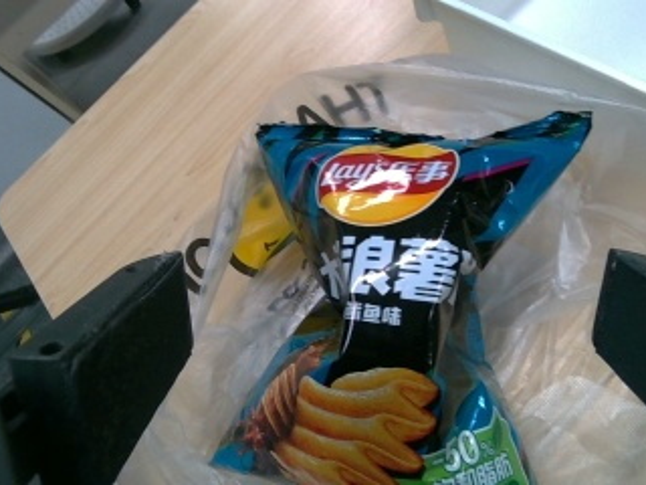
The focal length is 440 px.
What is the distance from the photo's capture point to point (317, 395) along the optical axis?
0.166 m

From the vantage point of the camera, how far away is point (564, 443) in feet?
0.659

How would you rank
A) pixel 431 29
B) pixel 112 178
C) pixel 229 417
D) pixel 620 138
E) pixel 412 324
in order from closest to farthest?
1. pixel 412 324
2. pixel 620 138
3. pixel 229 417
4. pixel 431 29
5. pixel 112 178

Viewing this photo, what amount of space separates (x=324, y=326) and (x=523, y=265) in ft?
0.381

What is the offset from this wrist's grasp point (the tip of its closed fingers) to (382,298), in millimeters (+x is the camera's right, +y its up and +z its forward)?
(6, -12, 42)

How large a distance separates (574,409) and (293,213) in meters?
0.167

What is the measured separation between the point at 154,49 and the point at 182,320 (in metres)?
0.472

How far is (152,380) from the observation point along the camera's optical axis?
0.259ft

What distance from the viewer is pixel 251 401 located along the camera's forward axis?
216 millimetres

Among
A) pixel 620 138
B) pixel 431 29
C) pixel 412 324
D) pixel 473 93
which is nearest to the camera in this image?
pixel 412 324

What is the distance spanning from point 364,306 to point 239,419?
0.351 ft

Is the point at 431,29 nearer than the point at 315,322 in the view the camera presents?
No

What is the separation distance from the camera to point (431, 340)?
150mm

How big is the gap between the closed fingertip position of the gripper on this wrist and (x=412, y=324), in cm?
4.6

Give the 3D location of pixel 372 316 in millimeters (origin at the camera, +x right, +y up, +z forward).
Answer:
(18, -26, 155)

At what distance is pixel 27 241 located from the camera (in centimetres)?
42.3

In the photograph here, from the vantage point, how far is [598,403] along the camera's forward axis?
20.2 centimetres

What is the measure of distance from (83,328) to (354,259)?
0.110m

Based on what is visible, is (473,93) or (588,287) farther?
(473,93)

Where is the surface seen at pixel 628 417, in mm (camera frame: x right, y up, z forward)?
(141, -81, 194)

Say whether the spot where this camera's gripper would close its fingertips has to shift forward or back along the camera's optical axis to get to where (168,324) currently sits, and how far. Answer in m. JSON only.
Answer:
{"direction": "back", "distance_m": 0.029}

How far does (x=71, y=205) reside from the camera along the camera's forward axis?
0.421m

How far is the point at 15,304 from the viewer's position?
3.978ft

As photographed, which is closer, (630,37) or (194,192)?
(630,37)

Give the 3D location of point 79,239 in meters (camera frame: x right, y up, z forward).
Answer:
(-0.215, 0.003, 0.398)

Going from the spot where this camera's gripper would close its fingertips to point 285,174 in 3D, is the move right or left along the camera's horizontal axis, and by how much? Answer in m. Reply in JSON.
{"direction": "left", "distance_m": 0.033}

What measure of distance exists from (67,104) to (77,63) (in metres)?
0.469
